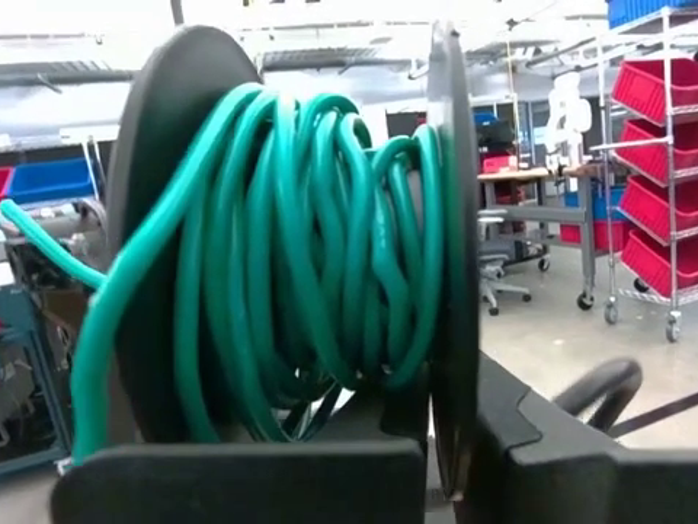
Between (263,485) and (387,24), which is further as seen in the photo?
(387,24)

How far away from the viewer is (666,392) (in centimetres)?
201.0

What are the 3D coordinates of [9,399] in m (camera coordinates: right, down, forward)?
(-1.564, 0.636, 2.286)

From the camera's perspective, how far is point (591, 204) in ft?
9.927

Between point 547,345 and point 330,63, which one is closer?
point 547,345

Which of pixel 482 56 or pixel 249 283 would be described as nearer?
pixel 249 283

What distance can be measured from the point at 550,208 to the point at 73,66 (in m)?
4.851

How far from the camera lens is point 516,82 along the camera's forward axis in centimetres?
514.6

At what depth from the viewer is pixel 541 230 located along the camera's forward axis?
3.724 metres

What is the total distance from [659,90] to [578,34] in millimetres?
3574

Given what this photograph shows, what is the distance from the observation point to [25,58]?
186.47 inches

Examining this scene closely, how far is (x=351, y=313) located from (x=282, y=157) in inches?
1.15

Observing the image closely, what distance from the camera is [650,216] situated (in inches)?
99.21

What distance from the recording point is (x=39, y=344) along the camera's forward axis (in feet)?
6.999

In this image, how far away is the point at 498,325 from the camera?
123.83 inches

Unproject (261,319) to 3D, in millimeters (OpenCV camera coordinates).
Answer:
(-15, 10, 82)

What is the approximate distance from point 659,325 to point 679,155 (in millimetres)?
1034
